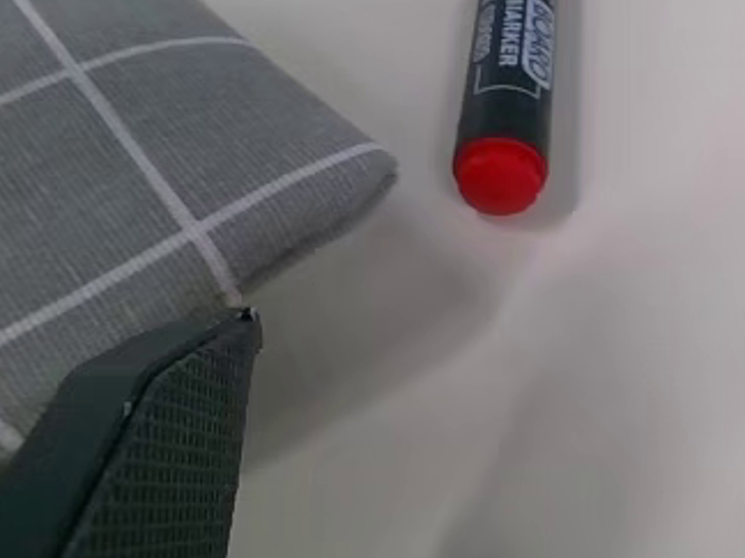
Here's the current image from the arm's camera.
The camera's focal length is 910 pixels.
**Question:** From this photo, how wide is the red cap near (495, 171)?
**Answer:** Looks like 17 millimetres.

